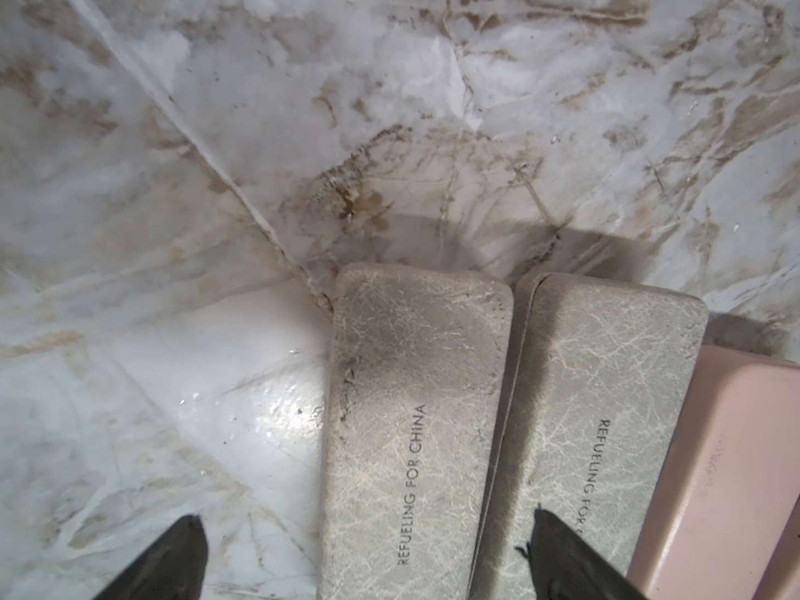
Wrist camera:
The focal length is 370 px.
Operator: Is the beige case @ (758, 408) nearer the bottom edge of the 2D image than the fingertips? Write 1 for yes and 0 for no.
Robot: 0
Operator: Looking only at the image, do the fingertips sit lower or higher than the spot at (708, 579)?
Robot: higher
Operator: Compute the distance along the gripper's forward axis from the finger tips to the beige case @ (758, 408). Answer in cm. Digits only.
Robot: 6.6
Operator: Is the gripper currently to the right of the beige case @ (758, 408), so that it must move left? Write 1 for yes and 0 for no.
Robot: 0
